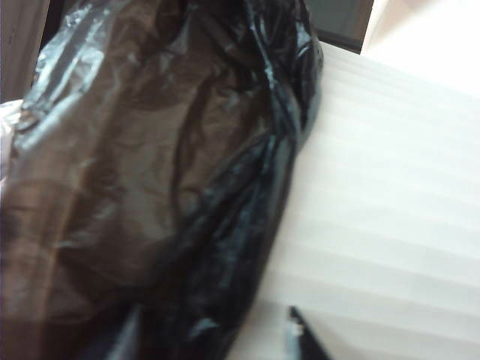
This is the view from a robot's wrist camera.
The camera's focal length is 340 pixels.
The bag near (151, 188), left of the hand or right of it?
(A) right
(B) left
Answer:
B
